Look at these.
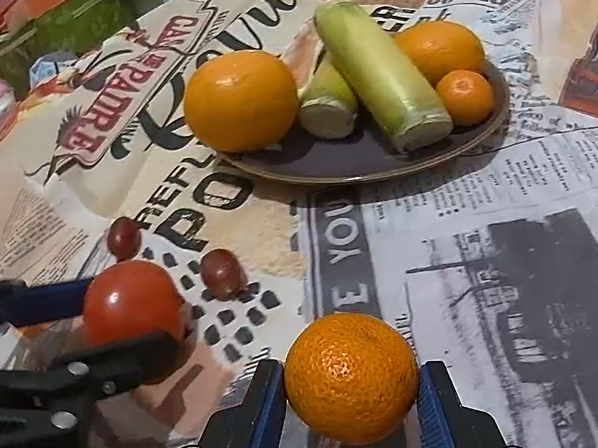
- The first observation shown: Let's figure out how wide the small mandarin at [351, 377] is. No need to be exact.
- 0.04m
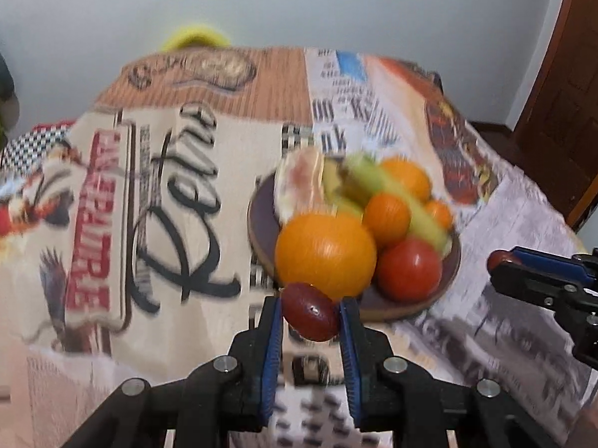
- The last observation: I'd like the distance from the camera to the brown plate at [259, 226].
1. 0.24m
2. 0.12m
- 1
